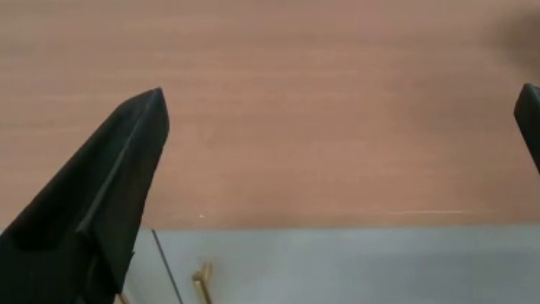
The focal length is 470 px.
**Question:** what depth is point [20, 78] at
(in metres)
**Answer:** 0.543 m

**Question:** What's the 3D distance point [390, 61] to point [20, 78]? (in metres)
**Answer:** 0.419 m

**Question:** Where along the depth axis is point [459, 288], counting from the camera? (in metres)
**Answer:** 0.483 m

